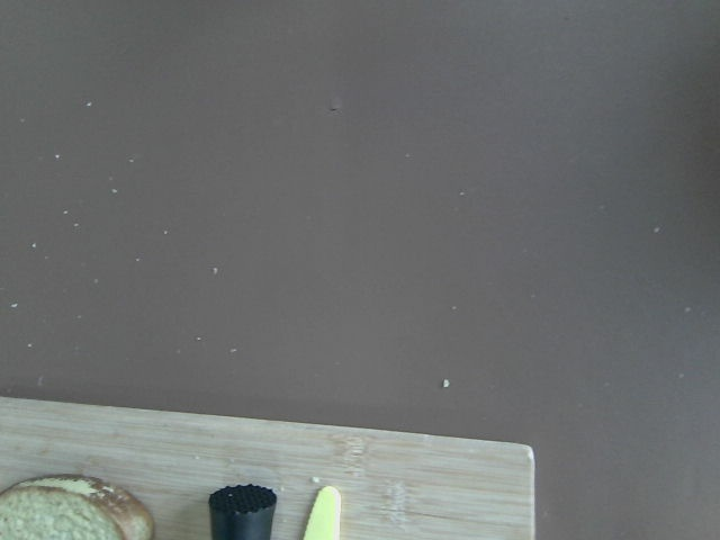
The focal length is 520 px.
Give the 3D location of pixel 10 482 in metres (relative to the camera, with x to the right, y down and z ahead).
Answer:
(-0.206, 0.126, 0.303)

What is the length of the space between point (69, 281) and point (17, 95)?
0.13 meters

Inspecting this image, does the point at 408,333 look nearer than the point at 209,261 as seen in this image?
Yes

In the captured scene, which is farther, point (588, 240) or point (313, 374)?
point (313, 374)

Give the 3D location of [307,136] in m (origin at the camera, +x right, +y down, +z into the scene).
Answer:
(-0.029, -0.074, 0.291)

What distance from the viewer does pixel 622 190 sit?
25.2cm

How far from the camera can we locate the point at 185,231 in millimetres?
306

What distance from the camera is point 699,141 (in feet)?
0.81

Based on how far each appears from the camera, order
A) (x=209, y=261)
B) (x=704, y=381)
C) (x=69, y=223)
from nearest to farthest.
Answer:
(x=704, y=381) < (x=209, y=261) < (x=69, y=223)

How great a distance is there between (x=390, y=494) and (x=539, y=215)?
157 mm

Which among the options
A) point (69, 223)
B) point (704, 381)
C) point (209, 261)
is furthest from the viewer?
point (69, 223)

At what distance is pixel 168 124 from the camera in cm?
31.2

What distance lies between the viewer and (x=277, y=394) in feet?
0.94

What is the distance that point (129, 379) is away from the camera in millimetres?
309

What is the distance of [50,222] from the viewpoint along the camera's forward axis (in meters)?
0.33

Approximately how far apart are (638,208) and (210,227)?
227 millimetres

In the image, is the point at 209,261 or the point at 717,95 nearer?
the point at 717,95

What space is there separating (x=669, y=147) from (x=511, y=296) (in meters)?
0.10

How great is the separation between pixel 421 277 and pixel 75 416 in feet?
0.69

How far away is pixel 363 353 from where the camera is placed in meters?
0.28

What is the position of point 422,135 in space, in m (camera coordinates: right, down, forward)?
(0.033, -0.071, 0.276)

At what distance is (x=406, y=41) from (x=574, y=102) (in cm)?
9.4

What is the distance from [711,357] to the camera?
0.24 m
